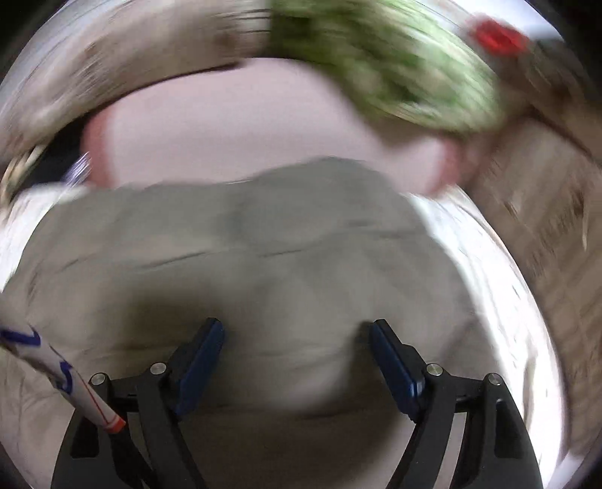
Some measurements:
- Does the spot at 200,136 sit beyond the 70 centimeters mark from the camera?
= No.
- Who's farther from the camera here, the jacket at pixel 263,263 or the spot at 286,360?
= jacket at pixel 263,263
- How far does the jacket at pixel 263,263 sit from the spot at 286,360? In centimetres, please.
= 5.1
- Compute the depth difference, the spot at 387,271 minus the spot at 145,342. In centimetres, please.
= 4.1
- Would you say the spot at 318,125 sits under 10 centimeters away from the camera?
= No.
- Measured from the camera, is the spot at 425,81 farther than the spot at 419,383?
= Yes.
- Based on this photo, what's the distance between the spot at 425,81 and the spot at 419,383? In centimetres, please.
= 35.8
